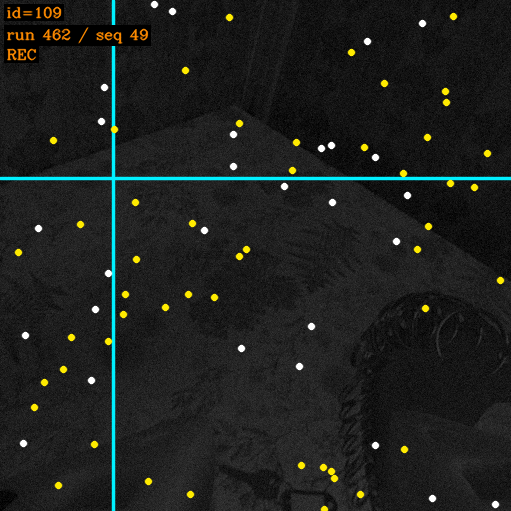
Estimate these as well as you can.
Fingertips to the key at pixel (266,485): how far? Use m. Distance is 0.349 meters.
